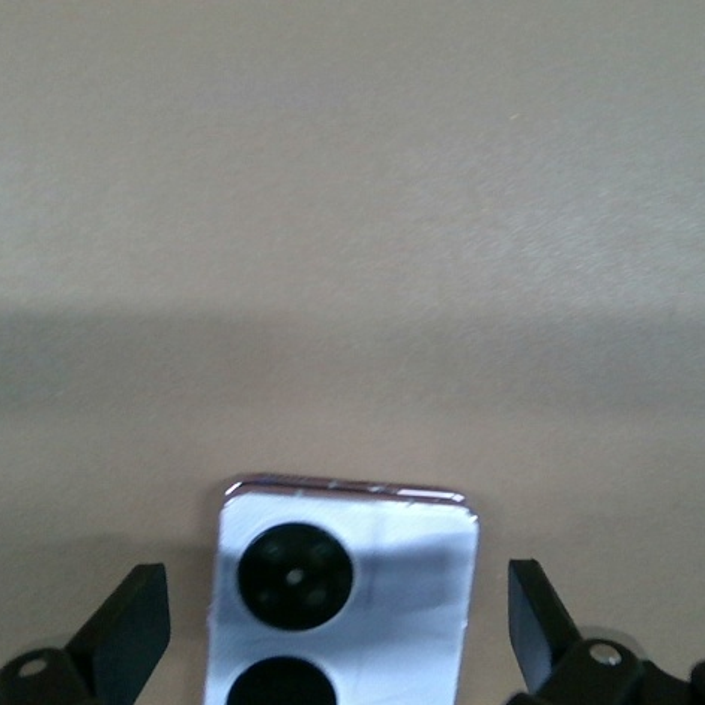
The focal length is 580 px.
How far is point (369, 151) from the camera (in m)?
0.17
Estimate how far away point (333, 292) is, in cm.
16.8
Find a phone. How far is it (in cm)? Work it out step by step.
Location: (344, 598)
Opposite edges: (214, 593), (467, 614)
Span in pixels = √((467 - 214)² + (614 - 593)²) = 254 px
Actual span ≈ 7.2 cm
Depth = focal length · actual span / span in pixels = 580 · 7.2 / 254 = 16.4 cm
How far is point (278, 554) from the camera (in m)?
0.16
